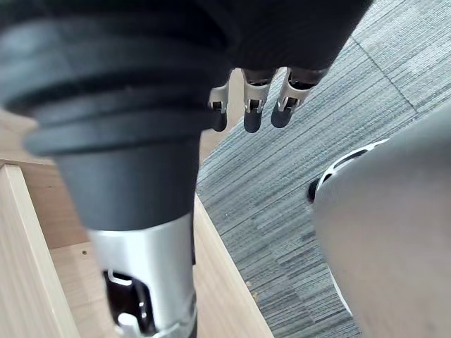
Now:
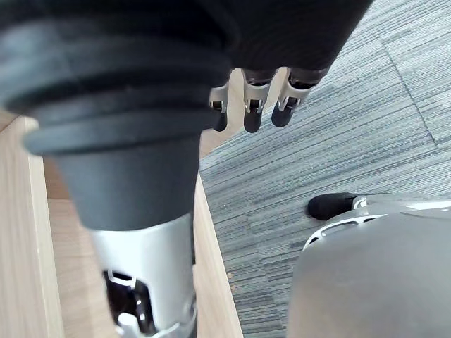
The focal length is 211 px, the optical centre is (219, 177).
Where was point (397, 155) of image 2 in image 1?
[381, 127]
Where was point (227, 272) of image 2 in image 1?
[245, 280]
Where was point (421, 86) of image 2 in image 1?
[388, 58]
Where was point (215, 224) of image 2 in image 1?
[222, 235]
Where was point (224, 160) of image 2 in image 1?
[216, 169]
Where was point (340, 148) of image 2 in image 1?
[326, 133]
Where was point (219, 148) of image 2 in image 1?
[208, 158]
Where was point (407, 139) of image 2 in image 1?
[388, 110]
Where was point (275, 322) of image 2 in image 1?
[306, 318]
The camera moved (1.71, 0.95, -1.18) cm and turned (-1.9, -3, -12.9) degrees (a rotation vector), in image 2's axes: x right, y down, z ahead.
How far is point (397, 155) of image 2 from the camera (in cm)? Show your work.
In image 1: (381, 127)
Lens distortion: small
Corrected for the turn = (381, 127) rotated by (1.9, 3, 12.9) degrees = (409, 158)
Shift in x = 409 - 397 = 12 px
Pixels from centre = 409 - 219 = 190 px
Depth = (focal length × move right - pixels from centre × move ahead) / shift = (211 × 1.71 - 190 × (-1.18)) / 12 = (360.81 - (-224.2)) / 12 = 585.01 / 12 = 48.8 cm
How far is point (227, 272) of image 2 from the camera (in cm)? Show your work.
In image 1: (245, 280)
Lens distortion: small
Corrected for the turn = (245, 280) rotated by (1.9, 3, 12.9) degrees = (233, 276)
Shift in x = 233 - 227 = 6 px, too small to triangulate
Estimated depth ≈ 62.0 cm
